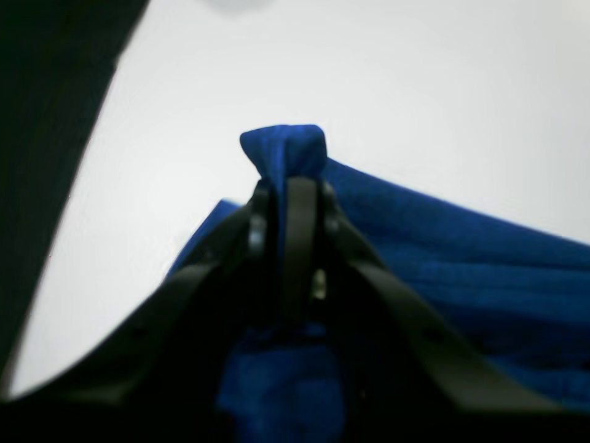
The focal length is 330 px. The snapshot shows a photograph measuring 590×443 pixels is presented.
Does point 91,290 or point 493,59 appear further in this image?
point 493,59

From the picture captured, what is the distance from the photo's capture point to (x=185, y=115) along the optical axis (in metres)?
0.217

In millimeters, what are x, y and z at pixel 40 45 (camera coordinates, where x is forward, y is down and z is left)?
(221, -118, 170)

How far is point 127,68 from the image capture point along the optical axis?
223 mm

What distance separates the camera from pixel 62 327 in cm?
17.7

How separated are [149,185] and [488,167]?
8.69 inches

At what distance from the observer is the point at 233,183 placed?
20.7 centimetres

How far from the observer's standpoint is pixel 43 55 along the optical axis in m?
0.219

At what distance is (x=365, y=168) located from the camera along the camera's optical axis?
0.218m

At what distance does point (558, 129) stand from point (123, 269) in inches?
12.06

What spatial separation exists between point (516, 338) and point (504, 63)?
20.1 cm

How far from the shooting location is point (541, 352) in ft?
0.582

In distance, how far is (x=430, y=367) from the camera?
0.178 ft

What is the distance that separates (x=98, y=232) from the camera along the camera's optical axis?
0.628 feet

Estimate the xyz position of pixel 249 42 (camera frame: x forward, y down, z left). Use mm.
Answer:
(238, -127, 33)

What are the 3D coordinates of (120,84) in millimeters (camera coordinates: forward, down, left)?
(219, -90, 115)

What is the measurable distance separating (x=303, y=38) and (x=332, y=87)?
1.77 inches

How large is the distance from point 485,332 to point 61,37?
32.0cm

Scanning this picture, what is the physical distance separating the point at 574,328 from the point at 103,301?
10.08 inches
